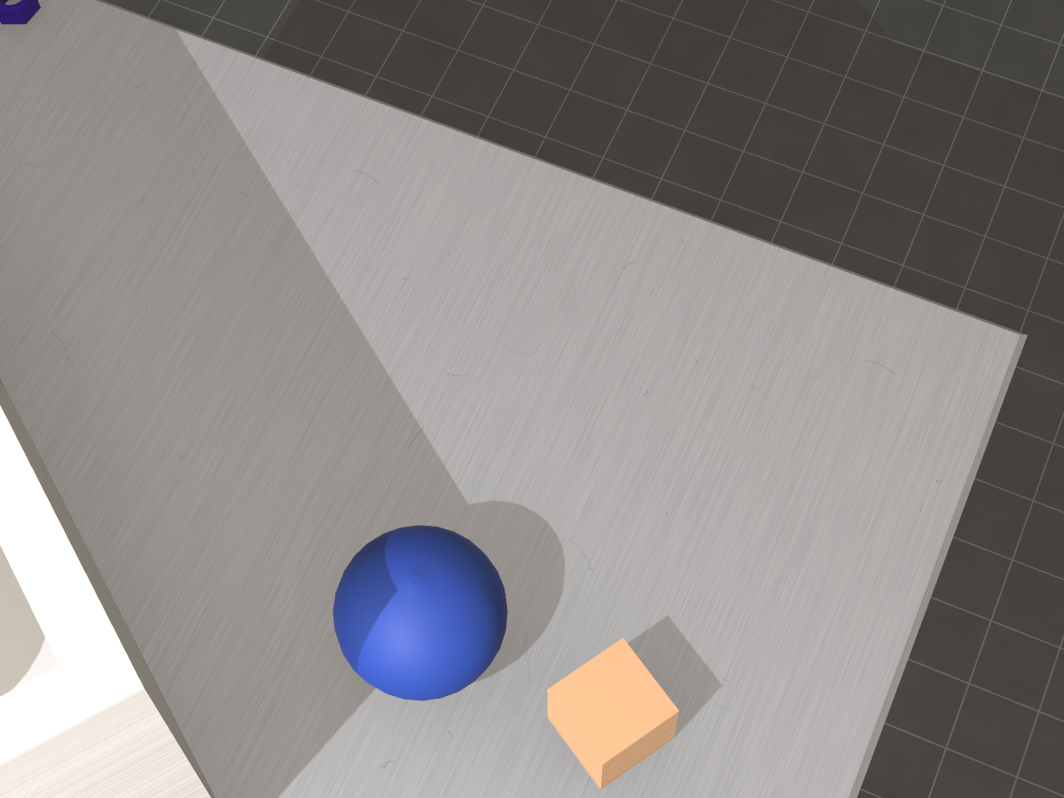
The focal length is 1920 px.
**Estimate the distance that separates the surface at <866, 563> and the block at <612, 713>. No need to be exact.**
Approximately 86 millimeters.

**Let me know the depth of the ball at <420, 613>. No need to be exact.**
Depth: 450 millimeters.

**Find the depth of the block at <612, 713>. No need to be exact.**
Depth: 458 millimeters.

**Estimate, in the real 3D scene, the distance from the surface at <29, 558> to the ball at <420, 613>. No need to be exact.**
Approximately 107 millimeters.

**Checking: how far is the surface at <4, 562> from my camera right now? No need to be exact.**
Approximately 499 millimeters.

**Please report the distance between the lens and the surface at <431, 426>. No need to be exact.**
Depth: 518 millimeters.

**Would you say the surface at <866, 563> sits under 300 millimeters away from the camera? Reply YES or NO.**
NO.

